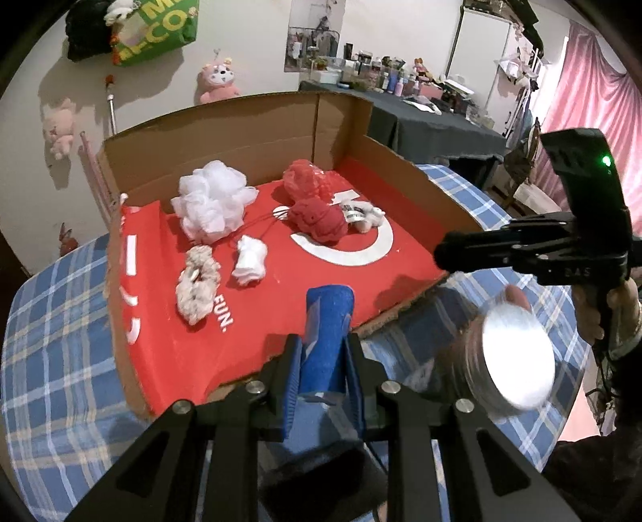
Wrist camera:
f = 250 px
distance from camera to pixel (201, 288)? 7.4 in
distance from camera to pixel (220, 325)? 8.0 in
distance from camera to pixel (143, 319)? 6.8 in
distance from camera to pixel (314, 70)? 35.2 in
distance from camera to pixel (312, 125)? 12.0 in
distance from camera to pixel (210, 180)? 8.9 in
